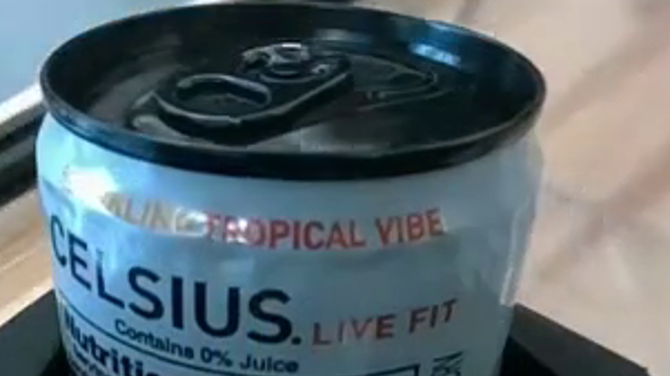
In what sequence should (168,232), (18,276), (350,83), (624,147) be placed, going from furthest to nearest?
(624,147), (18,276), (350,83), (168,232)

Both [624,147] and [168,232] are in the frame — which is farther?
[624,147]

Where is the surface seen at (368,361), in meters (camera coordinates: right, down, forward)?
(0.003, 0.016, 0.066)

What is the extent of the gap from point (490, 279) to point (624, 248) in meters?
0.22

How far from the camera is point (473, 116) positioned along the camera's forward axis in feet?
0.26

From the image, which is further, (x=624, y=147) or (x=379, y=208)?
(x=624, y=147)

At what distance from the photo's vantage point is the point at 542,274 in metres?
0.27

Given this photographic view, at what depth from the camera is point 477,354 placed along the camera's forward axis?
7.4 centimetres

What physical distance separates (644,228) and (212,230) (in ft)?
0.82

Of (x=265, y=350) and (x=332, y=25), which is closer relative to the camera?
(x=265, y=350)

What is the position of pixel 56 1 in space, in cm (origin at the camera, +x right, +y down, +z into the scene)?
(-58.9, -39.7, 145.8)

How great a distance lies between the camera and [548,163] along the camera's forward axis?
0.951 ft

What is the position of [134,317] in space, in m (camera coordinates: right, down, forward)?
(-0.018, 0.012, 0.064)

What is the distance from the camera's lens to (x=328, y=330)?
0.06 m

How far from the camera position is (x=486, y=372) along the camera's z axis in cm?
7.6

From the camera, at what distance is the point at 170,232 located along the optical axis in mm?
60

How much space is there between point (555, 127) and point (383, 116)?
0.24 m

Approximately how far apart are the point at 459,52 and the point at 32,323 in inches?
2.35

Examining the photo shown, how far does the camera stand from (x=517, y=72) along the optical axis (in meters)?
0.08

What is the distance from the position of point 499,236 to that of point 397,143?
13mm

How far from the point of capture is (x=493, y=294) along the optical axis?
7.2 cm

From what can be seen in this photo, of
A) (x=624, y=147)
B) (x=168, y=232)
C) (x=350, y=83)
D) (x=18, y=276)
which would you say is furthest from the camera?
(x=624, y=147)

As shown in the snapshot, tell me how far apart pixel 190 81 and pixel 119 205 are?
0.02 meters
